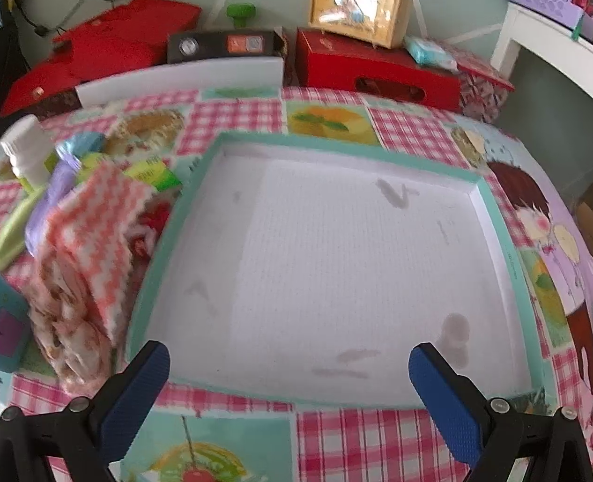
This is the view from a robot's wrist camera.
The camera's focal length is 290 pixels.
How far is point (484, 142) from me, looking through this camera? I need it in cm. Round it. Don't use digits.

thirty-eight centimetres

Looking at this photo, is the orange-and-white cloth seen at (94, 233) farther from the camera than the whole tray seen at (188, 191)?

no

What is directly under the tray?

A patterned tablecloth

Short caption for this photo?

Empty white tray on a patterned tablecloth

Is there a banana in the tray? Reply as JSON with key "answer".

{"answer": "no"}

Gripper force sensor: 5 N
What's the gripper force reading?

5 N

